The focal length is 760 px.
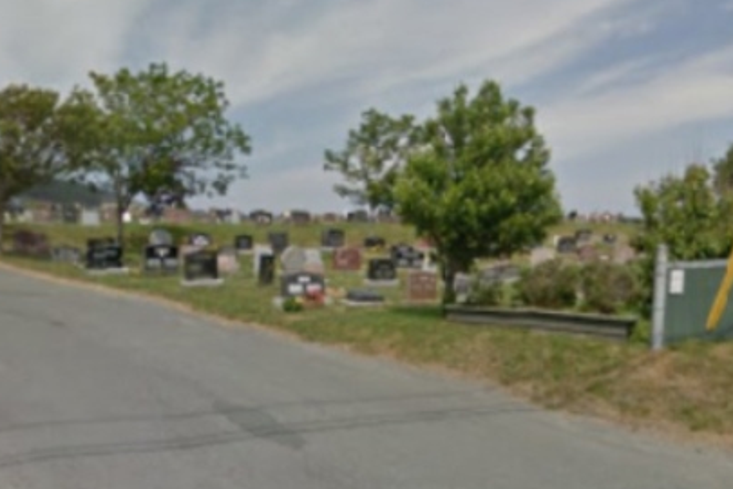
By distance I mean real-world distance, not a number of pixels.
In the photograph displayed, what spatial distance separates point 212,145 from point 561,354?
2332 centimetres

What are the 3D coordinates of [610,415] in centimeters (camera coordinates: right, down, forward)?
(270, 195, 907)

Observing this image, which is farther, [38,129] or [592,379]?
[38,129]

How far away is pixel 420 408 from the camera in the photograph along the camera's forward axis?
29.1ft

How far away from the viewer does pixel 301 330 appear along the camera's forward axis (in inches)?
553

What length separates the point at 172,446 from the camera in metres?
6.63

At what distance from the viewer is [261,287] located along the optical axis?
68.7ft

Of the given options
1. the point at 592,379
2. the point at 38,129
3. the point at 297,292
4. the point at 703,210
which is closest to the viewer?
the point at 592,379

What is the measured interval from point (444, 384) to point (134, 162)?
74.2 ft

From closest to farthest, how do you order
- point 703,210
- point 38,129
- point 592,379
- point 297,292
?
1. point 592,379
2. point 703,210
3. point 297,292
4. point 38,129

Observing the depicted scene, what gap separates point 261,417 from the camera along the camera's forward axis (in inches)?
309

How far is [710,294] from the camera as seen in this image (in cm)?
1093

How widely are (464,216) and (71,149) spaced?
19.8 meters

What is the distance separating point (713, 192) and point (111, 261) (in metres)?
18.1

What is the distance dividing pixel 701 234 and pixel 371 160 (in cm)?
3151

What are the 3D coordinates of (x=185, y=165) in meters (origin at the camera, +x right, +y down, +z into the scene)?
(-7.84, -3.35, 31.32)

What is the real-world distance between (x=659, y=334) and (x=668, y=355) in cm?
39

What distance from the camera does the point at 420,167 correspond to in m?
14.4

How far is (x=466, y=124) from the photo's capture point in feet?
47.9

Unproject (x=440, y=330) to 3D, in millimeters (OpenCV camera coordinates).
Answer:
(1131, 1423, 12808)

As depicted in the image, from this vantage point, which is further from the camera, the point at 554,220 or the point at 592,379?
the point at 554,220

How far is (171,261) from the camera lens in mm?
24825

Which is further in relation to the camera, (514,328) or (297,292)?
(297,292)
